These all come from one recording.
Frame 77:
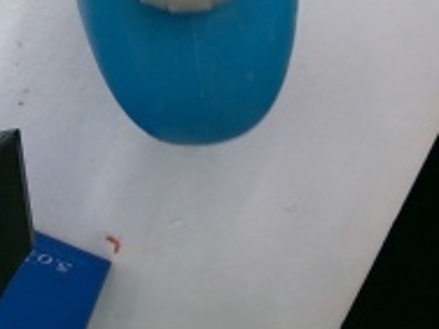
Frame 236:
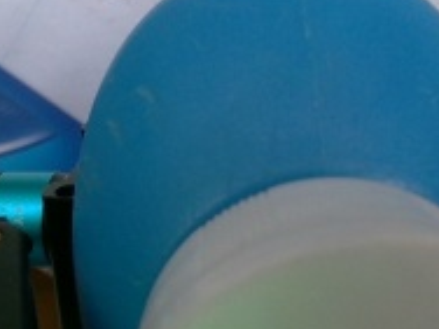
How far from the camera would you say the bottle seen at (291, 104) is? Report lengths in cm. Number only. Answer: 8.3
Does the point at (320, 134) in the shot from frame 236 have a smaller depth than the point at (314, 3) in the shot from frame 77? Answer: Yep.
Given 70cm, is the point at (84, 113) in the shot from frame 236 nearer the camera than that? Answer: Yep.
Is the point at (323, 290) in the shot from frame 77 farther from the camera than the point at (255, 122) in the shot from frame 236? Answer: Yep.
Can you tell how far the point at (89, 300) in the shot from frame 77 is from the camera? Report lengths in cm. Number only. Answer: 24.8
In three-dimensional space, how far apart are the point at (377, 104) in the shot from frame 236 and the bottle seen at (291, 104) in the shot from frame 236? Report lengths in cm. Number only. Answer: 1.4
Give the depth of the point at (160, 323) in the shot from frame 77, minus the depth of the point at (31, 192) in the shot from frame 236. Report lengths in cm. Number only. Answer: 20.1
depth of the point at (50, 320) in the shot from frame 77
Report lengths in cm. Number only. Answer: 21.9
